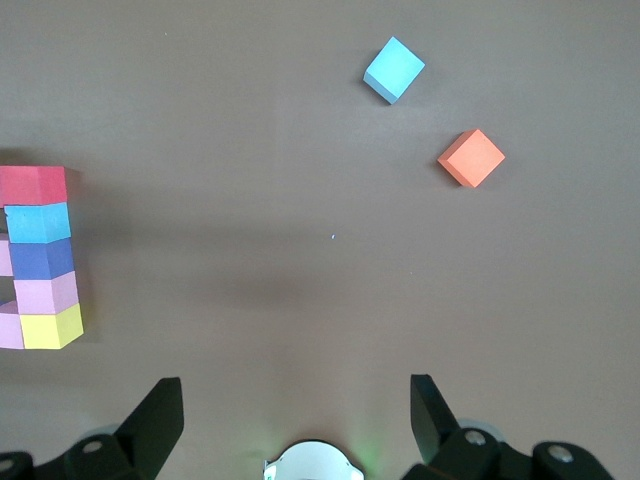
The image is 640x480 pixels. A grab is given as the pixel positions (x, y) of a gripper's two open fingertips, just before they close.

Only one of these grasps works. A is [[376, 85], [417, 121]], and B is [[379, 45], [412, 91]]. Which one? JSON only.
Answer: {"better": "B", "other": "finger_hits_object"}

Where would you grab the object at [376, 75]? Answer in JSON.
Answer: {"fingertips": [[371, 55], [412, 91]]}

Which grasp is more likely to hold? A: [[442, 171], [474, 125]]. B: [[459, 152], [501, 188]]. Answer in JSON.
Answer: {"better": "A", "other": "finger_hits_object"}

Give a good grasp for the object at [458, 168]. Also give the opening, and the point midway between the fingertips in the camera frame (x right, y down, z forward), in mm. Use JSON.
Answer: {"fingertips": [[444, 173], [473, 126]], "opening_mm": 81, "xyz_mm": [208, -139, 587]}

